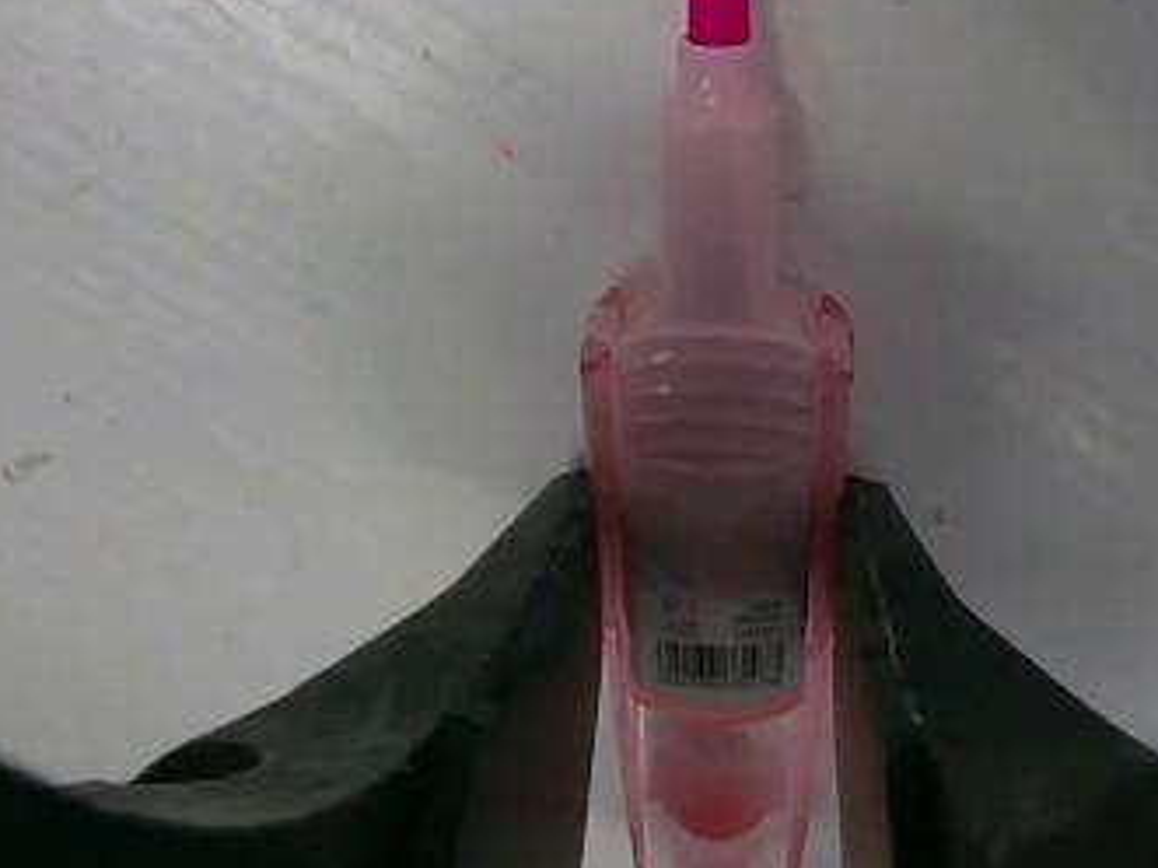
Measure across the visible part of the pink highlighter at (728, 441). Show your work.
Actual span ≈ 2.6 cm
Edges: (589, 441), (848, 441)
Span in the image = 848 − 589 = 259 px
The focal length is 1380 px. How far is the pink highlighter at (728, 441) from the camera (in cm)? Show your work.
Depth = focal length × actual span ÷ span in the image = 1380 × 2.6 ÷ 259 = 13.9 cm
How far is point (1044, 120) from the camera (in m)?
0.126
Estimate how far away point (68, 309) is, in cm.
13.8
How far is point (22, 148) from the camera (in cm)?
12.9
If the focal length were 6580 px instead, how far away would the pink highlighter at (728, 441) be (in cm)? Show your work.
Depth = focal length × actual span ÷ span in the image = 6580 × 2.6 ÷ 259 = 66.1 cm
